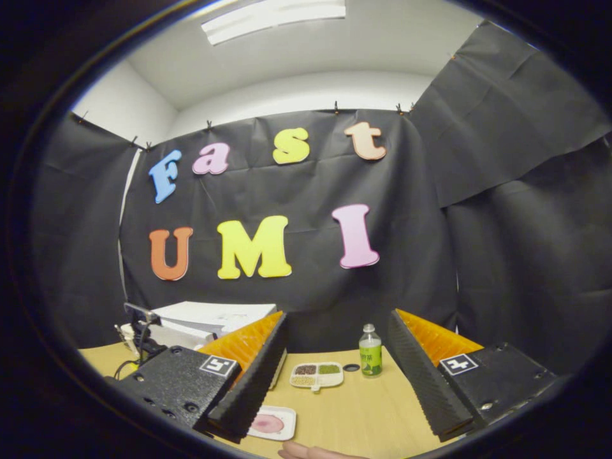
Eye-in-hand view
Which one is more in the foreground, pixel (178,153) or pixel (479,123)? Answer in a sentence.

Between pixel (178,153) and pixel (479,123), the one that comes first in depth is pixel (479,123).

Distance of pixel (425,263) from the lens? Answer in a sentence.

From where the picture was taken, pixel (425,263) is about 79.0 centimetres away.

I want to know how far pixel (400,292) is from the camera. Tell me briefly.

The camera depth at pixel (400,292) is 81.2 centimetres.

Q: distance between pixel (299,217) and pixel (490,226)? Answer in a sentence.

In the real scene, pixel (299,217) and pixel (490,226) are separated by 82.7 centimetres, point to point.

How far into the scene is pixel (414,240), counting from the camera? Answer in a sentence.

Relative to the camera, pixel (414,240) sits at a depth of 83.2 centimetres.

